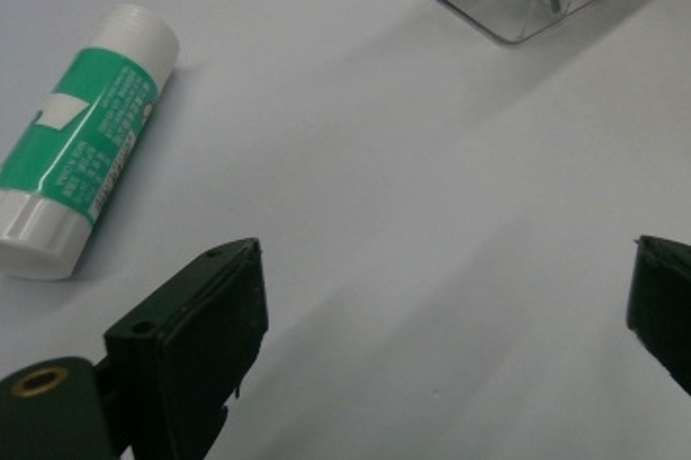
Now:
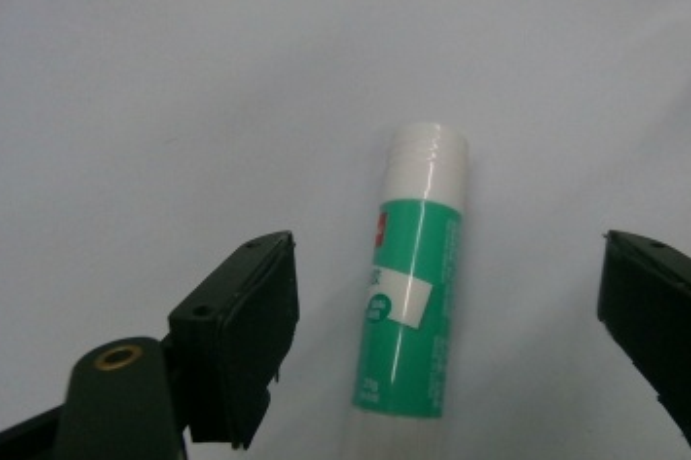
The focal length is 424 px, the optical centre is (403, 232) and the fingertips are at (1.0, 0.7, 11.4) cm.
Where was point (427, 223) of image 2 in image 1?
[101, 63]
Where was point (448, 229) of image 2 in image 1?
[124, 73]
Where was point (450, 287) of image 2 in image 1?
[116, 117]
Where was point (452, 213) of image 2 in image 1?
[133, 65]
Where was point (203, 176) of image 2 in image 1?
out of view
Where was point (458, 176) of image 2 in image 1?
[151, 46]
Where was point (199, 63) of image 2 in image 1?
out of view
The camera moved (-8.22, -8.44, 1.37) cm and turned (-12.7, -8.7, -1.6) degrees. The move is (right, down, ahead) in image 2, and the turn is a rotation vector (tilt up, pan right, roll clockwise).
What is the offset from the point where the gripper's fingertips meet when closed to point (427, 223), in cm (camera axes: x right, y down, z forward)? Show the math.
Match in image 1: (101, 63)
Lens distortion: small
Corrected for the turn = (101, 63) rotated by (12.7, 8.7, 1.6) degrees = (167, -43)
Parallax in y = -43 − 223 = -266 px
Pixels from centre = -43 − 232 = -275 px
Depth = (focal length × move down − pixels from centre × move ahead) / parallax = (424 × (-8.44) − (-275) × 1.37) / (-266) = (-3578.56 − (-376.75)) / (-266) = -3201.81 / (-266) = 12.0 cm
Right of the camera = (x − centre x) × depth / focal length = (427 − 403) × 12.0 / 424 = 0.7 cm
Down from the camera = (y − centre y) × depth / focal length = (223 − 232) × 12.0 / 424 = -0.3 cm
Offset = (right, down, depth) − fingertips = (0.7, -0.3, 12.0) − (1.0, 0.7, 11.4) = (-0.3, -1.0, 0.6) cm
Between the fingers? maybe
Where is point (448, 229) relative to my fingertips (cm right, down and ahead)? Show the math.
Match in image 1: (124, 73)
Lens distortion: small
Corrected for the turn = (124, 73) rotated by (12.7, 8.7, 1.6) degrees = (189, -33)
Parallax in y = -33 − 229 = -262 px
Pixels from centre = -33 − 232 = -265 px
Depth = (focal length × move down − pixels from centre × move ahead) / parallax = (424 × (-8.44) − (-265) × 1.37) / (-262) = (-3578.56 − (-363.05)) / (-262) = -3215.51 / (-262) = 12.3 cm
Right of the camera = (x − centre x) × depth / focal length = (448 − 403) × 12.3 / 424 = 1.3 cm
Down from the camera = (y − centre y) × depth / focal length = (229 − 232) × 12.3 / 424 = -0.1 cm
Offset = (right, down, depth) − fingertips = (1.3, -0.1, 12.3) − (1.0, 0.7, 11.4) = (0.3, -0.8, 0.9) cm
Between the fingers? maybe
